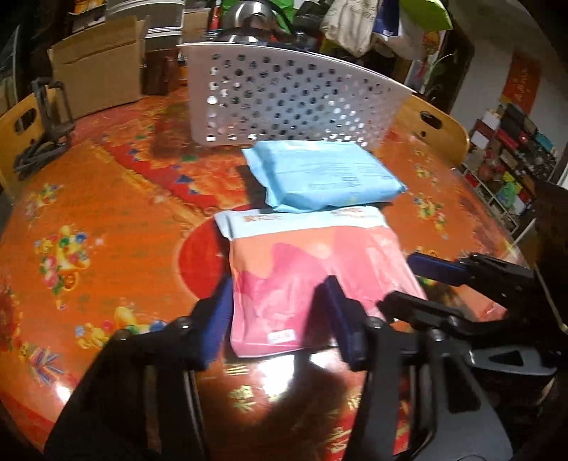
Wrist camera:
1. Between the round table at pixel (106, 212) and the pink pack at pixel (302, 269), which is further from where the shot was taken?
The round table
